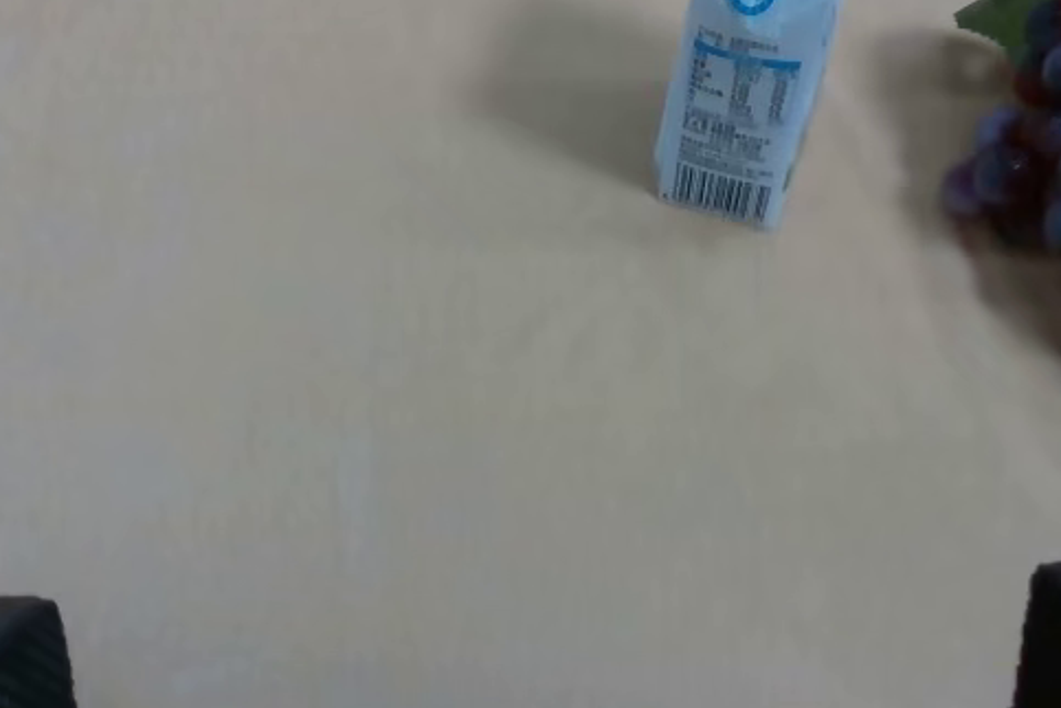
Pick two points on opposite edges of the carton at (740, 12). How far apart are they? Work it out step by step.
True size ≈ 4.2 cm
Edge pixels: (690, 0), (833, 35)
Size in the image = √((833 - 690)² + (35 - 0)²) = 147 px
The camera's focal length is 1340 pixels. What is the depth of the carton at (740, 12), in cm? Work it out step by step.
Distance from the camera = focal length · true size / size in the image = 1340 · 4.2 / 147 = 38.3 cm
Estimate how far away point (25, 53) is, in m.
0.490
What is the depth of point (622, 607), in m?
0.382
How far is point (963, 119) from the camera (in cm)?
47.8
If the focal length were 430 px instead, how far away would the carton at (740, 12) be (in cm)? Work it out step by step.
Distance from the camera = focal length · true size / size in the image = 430 · 4.2 / 147 = 12.3 cm
